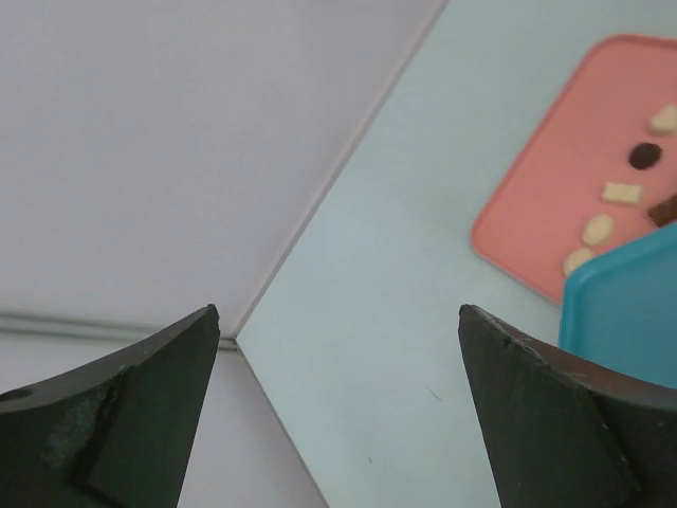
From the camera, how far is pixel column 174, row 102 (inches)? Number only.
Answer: 22.8
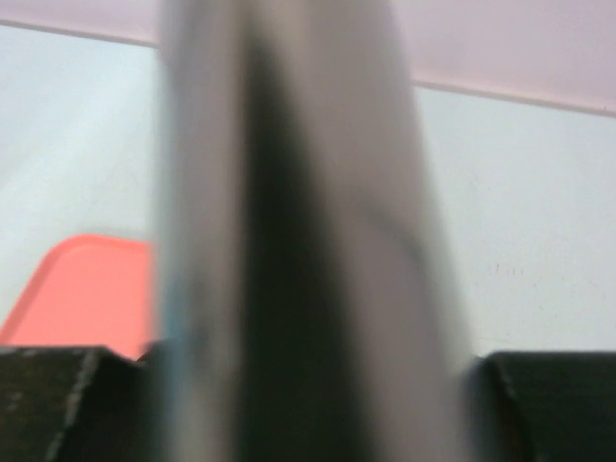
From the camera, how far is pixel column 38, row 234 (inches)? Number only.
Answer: 14.8
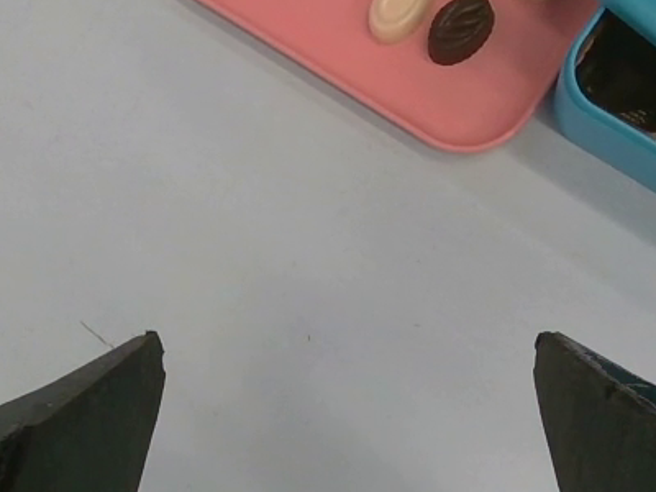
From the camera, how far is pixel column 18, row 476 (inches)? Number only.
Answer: 3.4
